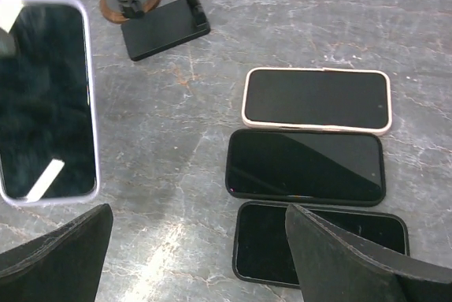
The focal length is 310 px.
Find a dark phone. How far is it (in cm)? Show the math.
Location: (309, 167)
Edge pixels: (227, 163), (383, 170)
Apparent span = √((383 - 227)² + (170 - 163)²) = 156 px
Actual span ≈ 15.0 cm
Distance = focal length · actual span / apparent span = 310 · 15.0 / 156 = 29.8 cm
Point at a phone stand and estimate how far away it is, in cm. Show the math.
Location: (177, 22)
Edge pixels: (123, 33), (199, 3)
Apparent span = √((199 - 123)² + (33 - 3)²) = 82 px
Actual span ≈ 11.2 cm
Distance = focal length · actual span / apparent span = 310 · 11.2 / 82 = 42.3 cm
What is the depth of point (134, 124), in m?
0.372
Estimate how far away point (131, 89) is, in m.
0.392
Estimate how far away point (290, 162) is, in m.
0.310
